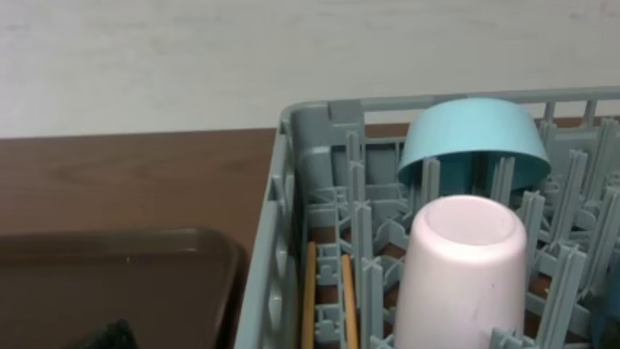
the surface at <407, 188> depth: 0.424 m
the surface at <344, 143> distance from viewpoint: 0.427 m
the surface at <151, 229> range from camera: 0.426 m
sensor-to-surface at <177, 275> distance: 0.382 m
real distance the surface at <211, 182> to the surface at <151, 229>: 0.102 m
